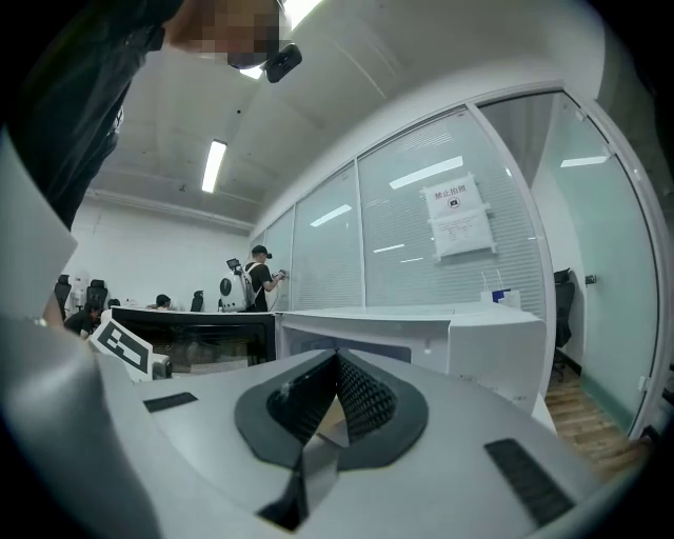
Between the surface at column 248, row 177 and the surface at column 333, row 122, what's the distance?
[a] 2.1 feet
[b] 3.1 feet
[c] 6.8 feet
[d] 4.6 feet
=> c
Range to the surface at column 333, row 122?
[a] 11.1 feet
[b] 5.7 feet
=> b
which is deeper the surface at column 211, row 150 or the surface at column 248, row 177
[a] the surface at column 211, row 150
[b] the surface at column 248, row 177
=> b
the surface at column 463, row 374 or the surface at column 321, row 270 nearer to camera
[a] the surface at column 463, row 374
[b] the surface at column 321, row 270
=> a
